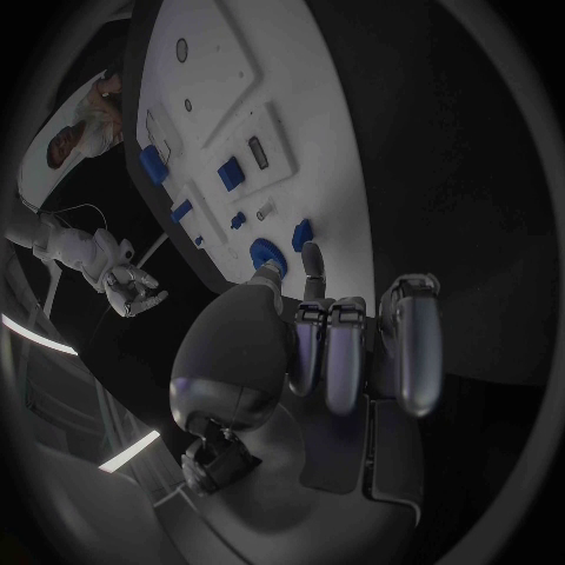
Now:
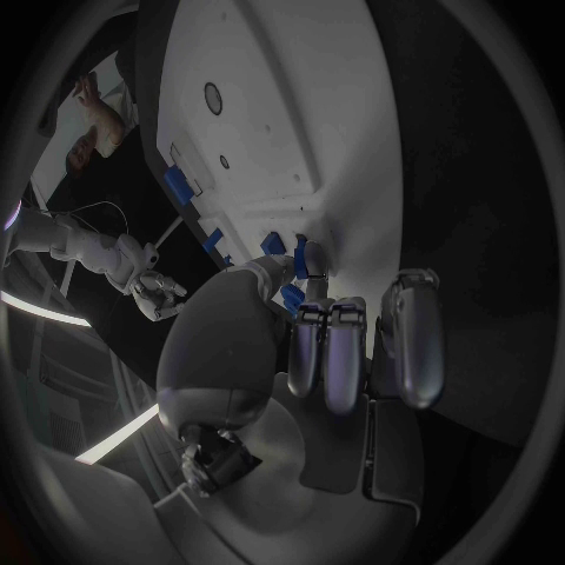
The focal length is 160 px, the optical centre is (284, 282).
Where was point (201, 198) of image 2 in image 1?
[172, 173]
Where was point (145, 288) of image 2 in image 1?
[117, 282]
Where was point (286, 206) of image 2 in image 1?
[239, 122]
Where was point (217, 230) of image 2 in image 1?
[186, 201]
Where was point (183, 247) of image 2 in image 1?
[165, 267]
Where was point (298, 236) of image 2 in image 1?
[250, 140]
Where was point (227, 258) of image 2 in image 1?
[199, 240]
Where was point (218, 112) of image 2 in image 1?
[184, 59]
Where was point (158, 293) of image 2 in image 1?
[130, 288]
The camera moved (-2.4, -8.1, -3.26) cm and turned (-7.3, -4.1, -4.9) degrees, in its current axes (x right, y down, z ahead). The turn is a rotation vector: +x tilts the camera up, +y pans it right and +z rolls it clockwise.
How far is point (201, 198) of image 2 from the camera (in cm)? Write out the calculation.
Same point in image 1: (172, 173)
Lens distortion: too large to triangulate
Depth ~ 25.4 cm
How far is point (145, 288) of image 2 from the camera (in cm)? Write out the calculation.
Same point in image 1: (117, 282)
Lens distortion: too large to triangulate
Depth ~ 29.2 cm
